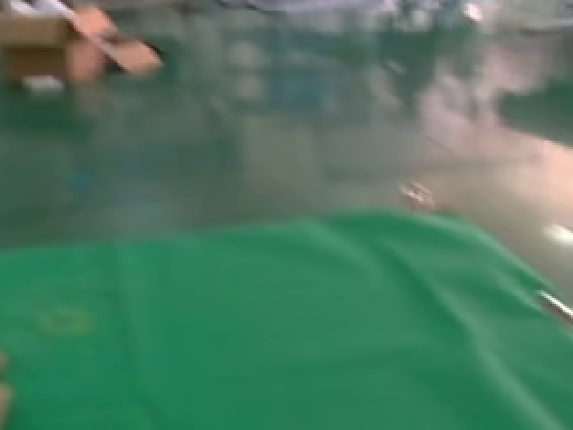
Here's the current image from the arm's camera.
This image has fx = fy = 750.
Which is the more faraway one, point [407, 237] or point [127, 130]?
Point [127, 130] is deeper.
I'm trying to figure out if point [503, 86] or point [235, 151] is closer to the camera. Which?
Point [235, 151].
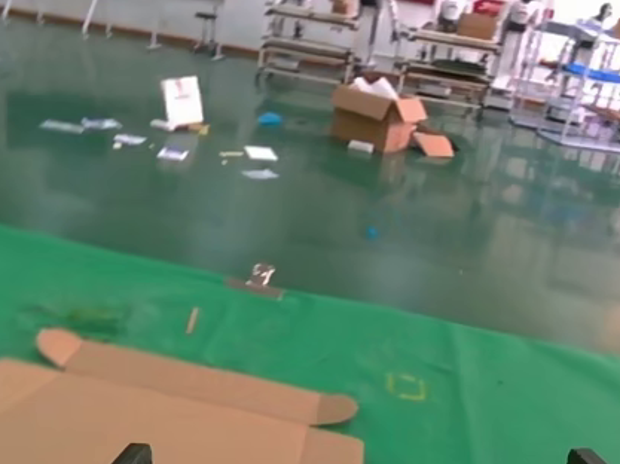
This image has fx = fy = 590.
Which is the more faraway one, point [52, 246] or point [269, 217]?
Point [269, 217] is deeper.
I'm trying to figure out if point [562, 327] or point [204, 140] is closer to the camera. Which?
Point [562, 327].
